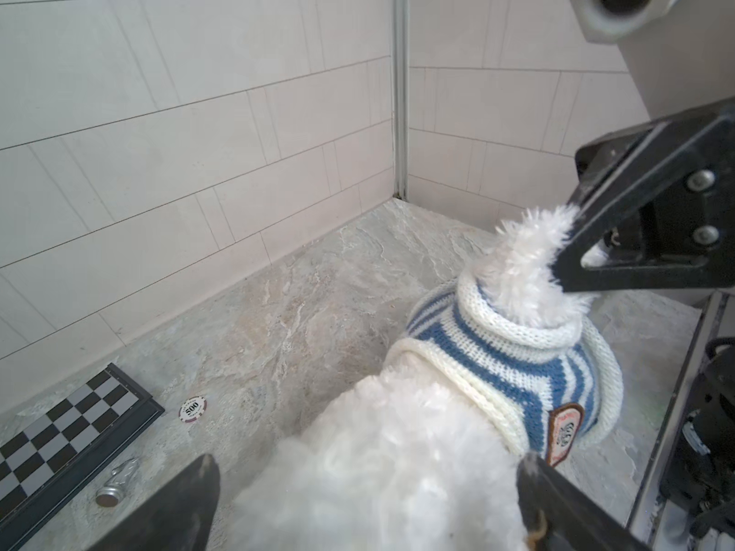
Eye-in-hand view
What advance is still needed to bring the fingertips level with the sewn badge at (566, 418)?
~4.5 centimeters

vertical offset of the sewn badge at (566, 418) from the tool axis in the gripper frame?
down 2.9 centimeters

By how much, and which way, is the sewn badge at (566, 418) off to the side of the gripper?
right 9.8 centimeters

